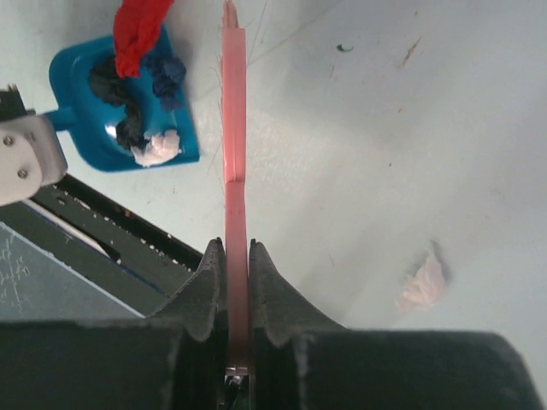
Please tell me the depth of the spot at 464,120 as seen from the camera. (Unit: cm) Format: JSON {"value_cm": 28}
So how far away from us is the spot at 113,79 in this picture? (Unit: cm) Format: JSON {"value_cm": 32}
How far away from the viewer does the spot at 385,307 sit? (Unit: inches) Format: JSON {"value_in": 14}
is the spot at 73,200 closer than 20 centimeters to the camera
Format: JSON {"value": false}
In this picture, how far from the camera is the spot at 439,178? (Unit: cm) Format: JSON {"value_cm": 30}
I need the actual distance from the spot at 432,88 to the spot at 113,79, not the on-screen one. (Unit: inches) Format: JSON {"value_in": 10}
